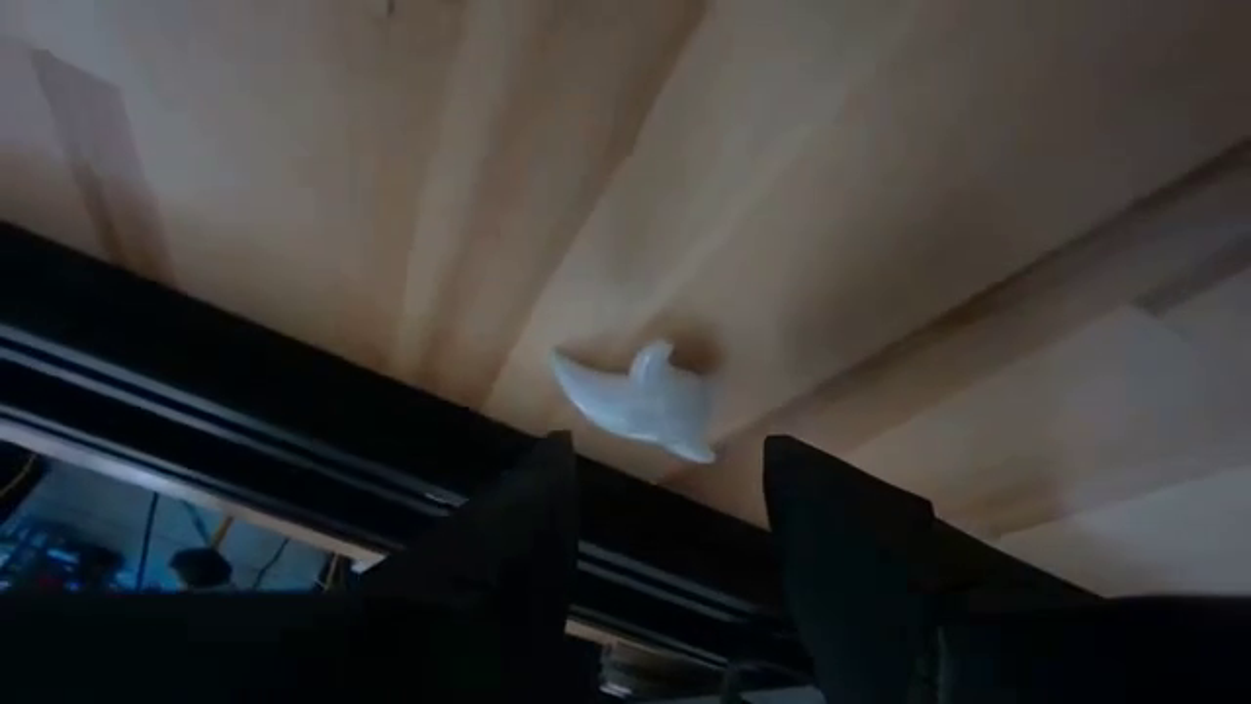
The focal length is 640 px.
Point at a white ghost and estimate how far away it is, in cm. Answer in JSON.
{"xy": [636, 399], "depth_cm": 11.8}
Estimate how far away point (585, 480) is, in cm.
15.4
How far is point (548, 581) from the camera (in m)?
0.078
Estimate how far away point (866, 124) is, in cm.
7.2
